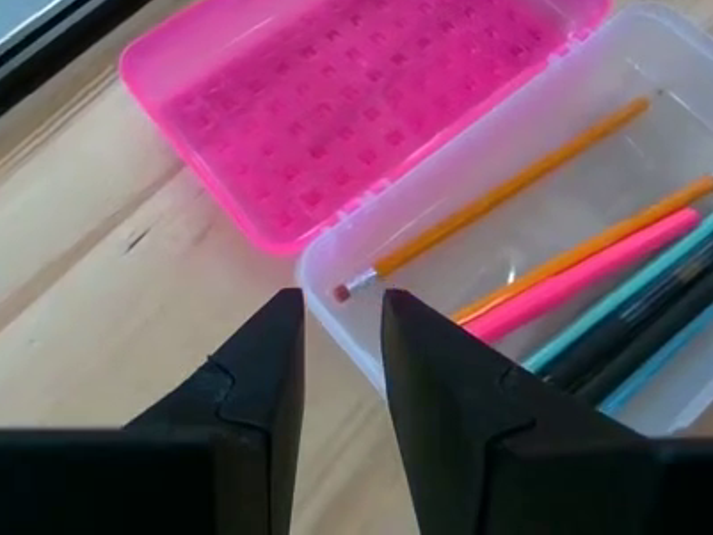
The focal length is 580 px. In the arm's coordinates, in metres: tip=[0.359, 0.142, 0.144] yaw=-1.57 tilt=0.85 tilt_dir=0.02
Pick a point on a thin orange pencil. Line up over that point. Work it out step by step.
Thin orange pencil: at (619, 118)
Going straight down, the gripper lands at: (333, 432)
Offset right in the picture ≈ 0.144 m
Offset up in the picture ≈ 0.141 m
Picture right, in the arm's axes = (cos(yaw), sin(yaw)) = (cos(-1.57), sin(-1.57)) = (0.001, -1.000)
Picture up, in the arm's axes = (-sin(yaw), cos(yaw)) = (1.000, 0.001)
Move = offset right * picture right + offset up * picture up = 0.144 * (0.001, -1.000) + 0.141 * (1.000, 0.001) = (0.141, -0.144) m
Target = tip + move = (0.359, 0.142) + (0.141, -0.144) = (0.500, -0.002) m
Length of the move = sqrt(0.141^2 + (-0.144)^2) = 0.202 m
Lined up before moving (within 0.02 m)? 0.202 >= 0.02, so no
